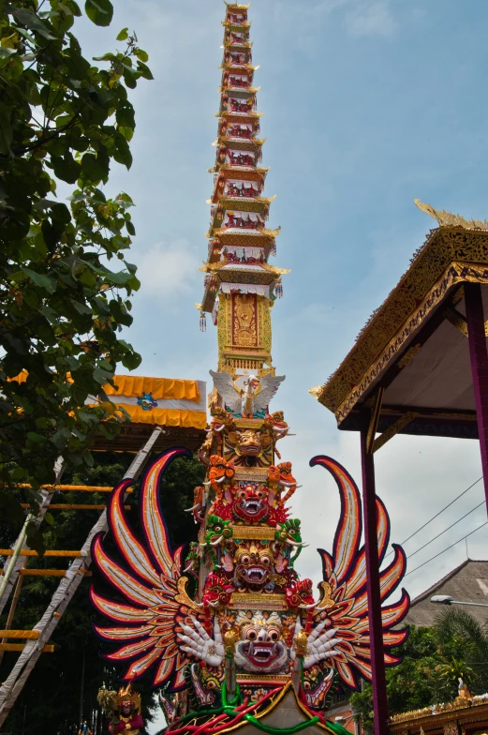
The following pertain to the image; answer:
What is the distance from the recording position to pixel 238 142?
24188 millimetres

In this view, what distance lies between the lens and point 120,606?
16.0 m

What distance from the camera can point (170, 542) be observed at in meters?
17.1

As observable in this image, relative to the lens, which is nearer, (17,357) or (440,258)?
(17,357)

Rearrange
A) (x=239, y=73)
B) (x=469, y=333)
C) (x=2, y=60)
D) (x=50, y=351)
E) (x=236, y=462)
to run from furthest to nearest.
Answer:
(x=239, y=73)
(x=236, y=462)
(x=469, y=333)
(x=50, y=351)
(x=2, y=60)

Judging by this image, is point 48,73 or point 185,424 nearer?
point 48,73

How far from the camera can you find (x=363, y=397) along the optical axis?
1011 cm

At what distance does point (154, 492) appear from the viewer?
17312mm

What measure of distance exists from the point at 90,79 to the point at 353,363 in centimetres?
584

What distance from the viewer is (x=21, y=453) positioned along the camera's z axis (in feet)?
18.8

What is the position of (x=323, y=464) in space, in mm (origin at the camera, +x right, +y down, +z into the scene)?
(1846, 2248, 18156)

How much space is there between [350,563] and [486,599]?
14.9 metres

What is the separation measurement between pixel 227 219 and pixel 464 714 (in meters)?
16.5

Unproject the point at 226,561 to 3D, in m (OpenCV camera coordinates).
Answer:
(-0.39, 4.25, 17.20)

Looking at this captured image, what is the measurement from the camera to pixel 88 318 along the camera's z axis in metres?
5.50

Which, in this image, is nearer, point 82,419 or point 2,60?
point 2,60

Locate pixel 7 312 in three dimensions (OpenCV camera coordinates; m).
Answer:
(-1.70, -0.39, 5.62)

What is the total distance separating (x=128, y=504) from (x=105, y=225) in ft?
65.2

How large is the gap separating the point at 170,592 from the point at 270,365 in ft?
22.8

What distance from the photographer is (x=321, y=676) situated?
53.2 feet

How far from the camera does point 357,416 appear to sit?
34.8 feet

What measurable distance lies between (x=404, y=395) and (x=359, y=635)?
26.6ft

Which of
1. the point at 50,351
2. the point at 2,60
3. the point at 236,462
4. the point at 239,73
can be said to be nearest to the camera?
the point at 2,60
